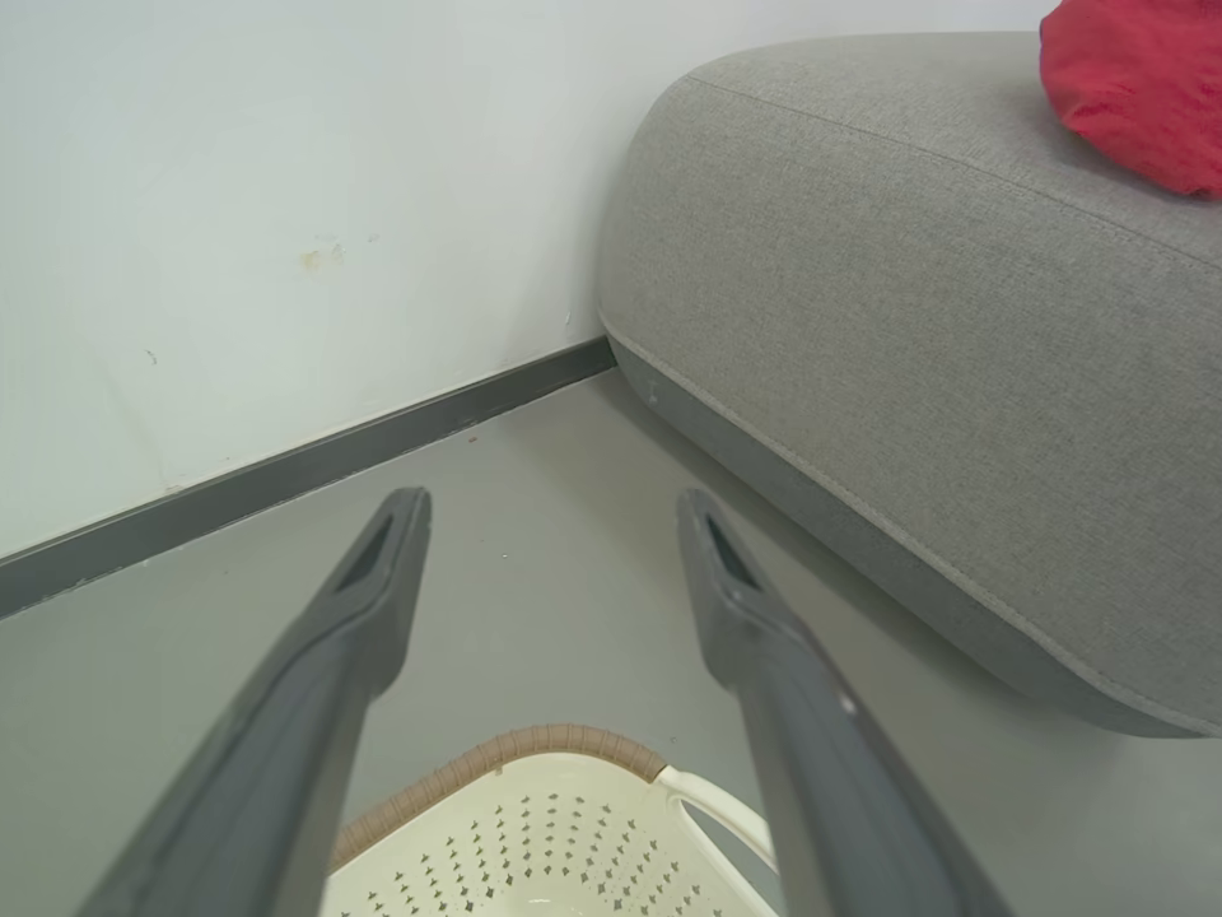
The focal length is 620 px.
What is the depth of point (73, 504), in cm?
45.4
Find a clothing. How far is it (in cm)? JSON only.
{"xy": [1194, 102], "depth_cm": 27.0}
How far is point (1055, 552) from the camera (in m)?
0.343
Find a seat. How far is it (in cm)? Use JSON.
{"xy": [938, 320], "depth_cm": 35.1}
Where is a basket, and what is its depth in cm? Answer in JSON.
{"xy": [546, 829], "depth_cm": 30.7}
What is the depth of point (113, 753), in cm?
40.9
